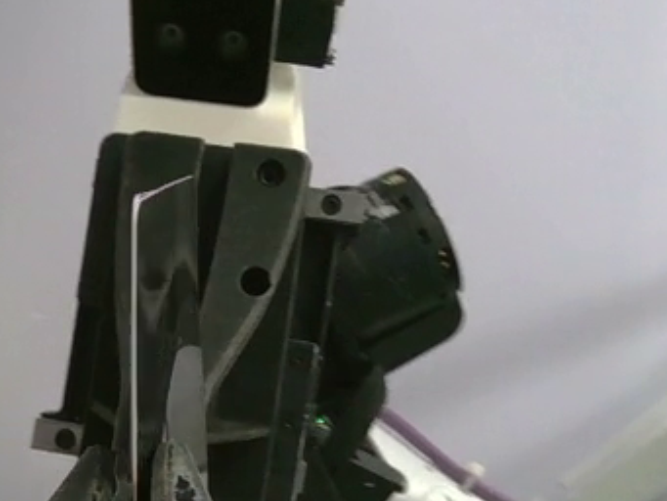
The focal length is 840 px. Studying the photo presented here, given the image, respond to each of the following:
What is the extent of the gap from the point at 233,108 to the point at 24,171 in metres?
0.446

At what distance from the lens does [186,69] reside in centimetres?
25.0

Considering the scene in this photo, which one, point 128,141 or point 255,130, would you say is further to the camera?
point 255,130

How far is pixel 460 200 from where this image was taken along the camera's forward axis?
2.516ft

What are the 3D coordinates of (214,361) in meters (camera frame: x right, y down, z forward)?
(-0.028, 0.025, 0.190)

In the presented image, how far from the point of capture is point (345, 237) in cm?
25.3

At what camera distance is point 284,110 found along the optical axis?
0.845ft

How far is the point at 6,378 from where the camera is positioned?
675mm

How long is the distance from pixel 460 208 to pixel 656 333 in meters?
0.242

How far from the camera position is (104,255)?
0.751ft

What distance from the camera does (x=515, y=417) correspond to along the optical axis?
832 mm

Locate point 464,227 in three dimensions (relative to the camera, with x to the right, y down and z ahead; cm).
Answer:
(11.0, -1.8, 77.4)

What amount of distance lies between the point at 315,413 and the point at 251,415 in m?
0.109

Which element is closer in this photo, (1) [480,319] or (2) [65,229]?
(2) [65,229]

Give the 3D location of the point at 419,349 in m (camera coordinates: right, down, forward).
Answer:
(0.032, 0.040, 0.343)

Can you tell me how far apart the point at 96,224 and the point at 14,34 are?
462 millimetres

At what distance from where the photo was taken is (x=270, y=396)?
22.5 cm

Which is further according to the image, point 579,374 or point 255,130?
point 579,374

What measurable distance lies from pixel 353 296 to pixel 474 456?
56.3cm

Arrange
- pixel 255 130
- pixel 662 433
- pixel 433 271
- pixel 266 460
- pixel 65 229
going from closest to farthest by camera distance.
pixel 266 460 → pixel 255 130 → pixel 433 271 → pixel 65 229 → pixel 662 433

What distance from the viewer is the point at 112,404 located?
0.216m

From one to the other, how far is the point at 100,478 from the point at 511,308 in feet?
2.350

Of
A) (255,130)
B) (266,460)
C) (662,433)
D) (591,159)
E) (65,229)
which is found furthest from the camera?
(662,433)
